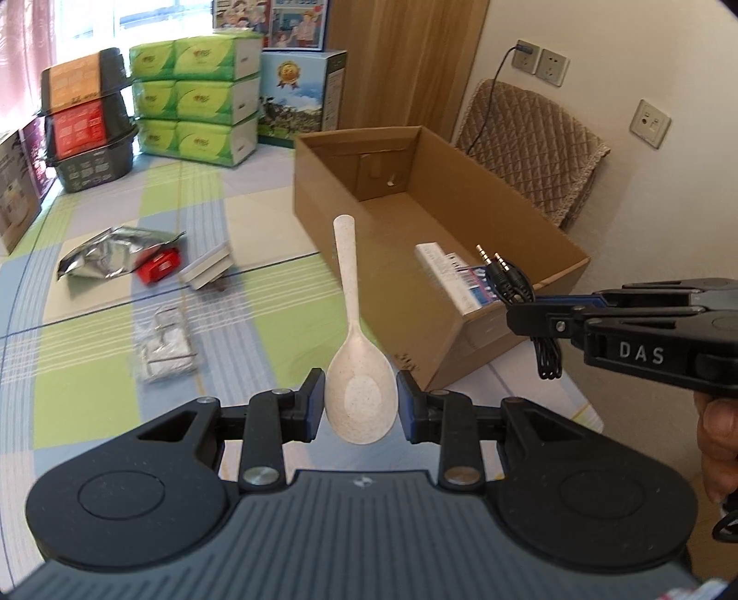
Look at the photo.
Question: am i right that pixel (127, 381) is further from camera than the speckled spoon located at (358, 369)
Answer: yes

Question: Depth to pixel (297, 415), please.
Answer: 10.2 cm

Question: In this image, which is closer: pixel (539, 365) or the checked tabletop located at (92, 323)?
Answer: pixel (539, 365)

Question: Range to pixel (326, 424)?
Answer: 29.8 cm

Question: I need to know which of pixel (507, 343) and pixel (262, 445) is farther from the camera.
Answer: pixel (507, 343)

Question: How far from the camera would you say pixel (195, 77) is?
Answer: 44.8 cm

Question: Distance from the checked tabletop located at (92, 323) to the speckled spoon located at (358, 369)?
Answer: 35.9 cm

